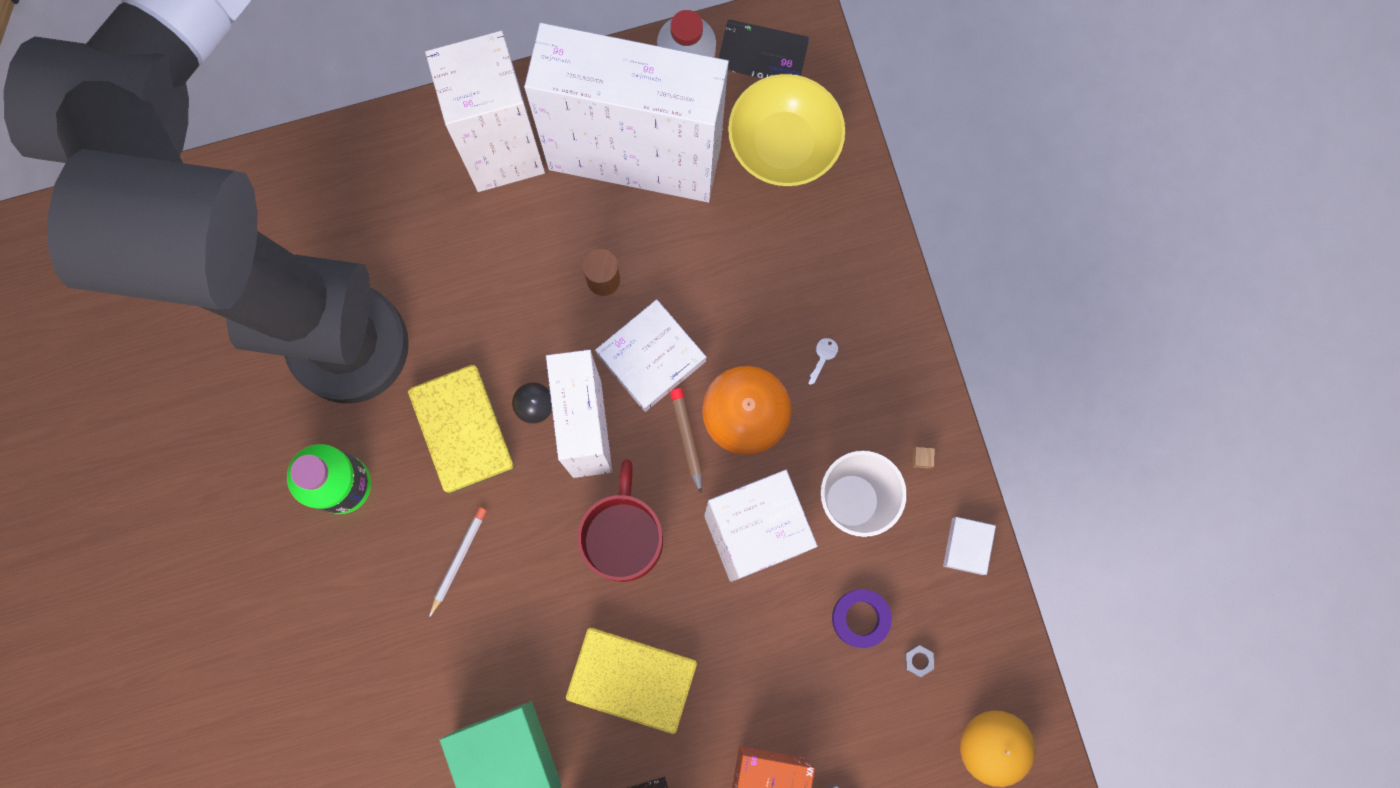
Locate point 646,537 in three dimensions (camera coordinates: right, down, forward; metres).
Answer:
(-0.051, 0.138, 1.320)

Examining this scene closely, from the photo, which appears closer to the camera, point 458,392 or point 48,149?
point 48,149

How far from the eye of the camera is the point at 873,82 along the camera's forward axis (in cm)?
206.9

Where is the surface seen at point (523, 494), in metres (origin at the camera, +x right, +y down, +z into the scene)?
(-0.171, 0.097, 1.329)

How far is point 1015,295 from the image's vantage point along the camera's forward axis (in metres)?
2.021

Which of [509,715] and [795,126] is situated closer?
[509,715]

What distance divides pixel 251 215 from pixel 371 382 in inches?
17.22

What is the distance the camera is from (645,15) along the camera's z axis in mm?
2080

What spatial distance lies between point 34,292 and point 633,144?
61.7cm

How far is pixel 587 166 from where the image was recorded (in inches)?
52.81

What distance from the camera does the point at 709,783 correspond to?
4.232 feet

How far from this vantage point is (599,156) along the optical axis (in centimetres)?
130.3

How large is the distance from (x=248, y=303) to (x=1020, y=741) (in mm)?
766

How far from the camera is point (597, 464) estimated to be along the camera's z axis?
1245 mm

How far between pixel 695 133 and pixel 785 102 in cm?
22.9

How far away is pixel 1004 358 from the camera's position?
2.007 m

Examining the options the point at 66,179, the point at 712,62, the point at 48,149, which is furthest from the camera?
the point at 712,62
